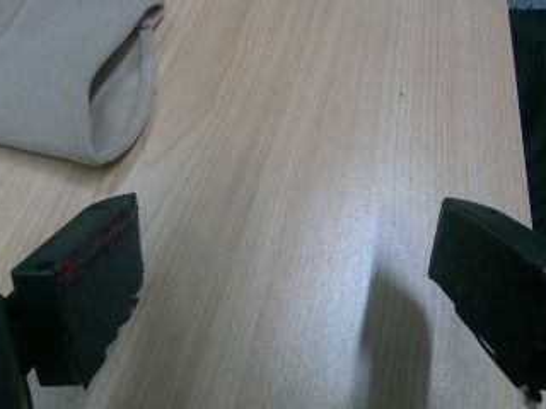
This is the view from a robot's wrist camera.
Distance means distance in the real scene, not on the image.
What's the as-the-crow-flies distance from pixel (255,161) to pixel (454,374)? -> 3.4 inches
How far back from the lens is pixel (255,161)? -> 5.0 inches
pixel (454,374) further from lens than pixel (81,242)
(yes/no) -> Yes
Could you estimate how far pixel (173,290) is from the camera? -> 4.1 inches
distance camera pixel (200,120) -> 5.3 inches
